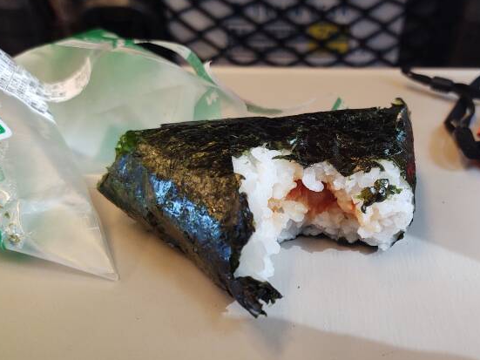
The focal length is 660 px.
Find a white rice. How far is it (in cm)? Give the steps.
Pixel: (303, 218)
Opposite edges: (249, 207), (413, 204)
Size in the image = √((413 - 249)² + (207 - 204)²) = 164 px
Actual size ≈ 4.8 cm
Depth = focal length · actual size / size in the image = 660 · 4.8 / 164 = 19.3 cm
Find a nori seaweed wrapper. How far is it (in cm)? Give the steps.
Pixel: (208, 180)
Opposite edges: (119, 207), (409, 128)
Size in the image = √((409 - 119)² + (207 - 128)²) = 301 px
Actual size ≈ 8.8 cm
Depth = focal length · actual size / size in the image = 660 · 8.8 / 301 = 19.3 cm
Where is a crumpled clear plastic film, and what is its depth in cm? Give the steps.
Pixel: (133, 92)
Opposite edges: (16, 58), (342, 105)
Size in the image = √((342 - 16)² + (105 - 58)²) = 329 px
Actual size ≈ 11.6 cm
Depth = focal length · actual size / size in the image = 660 · 11.6 / 329 = 23.3 cm
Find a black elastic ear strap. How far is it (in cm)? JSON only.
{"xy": [466, 107], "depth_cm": 26.6}
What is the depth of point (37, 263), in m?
0.197
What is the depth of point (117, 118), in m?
0.229
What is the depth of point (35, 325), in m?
0.182
